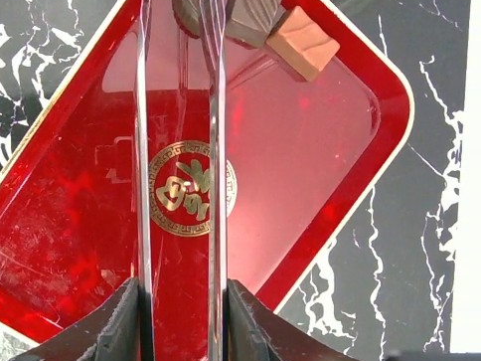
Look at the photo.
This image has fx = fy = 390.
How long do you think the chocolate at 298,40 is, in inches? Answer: 1.3 inches.
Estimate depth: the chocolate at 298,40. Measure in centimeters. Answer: 20.4 centimeters.
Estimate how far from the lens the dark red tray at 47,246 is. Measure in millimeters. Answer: 219 millimeters.
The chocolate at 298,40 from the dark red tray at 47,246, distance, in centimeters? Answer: 17.6 centimeters.
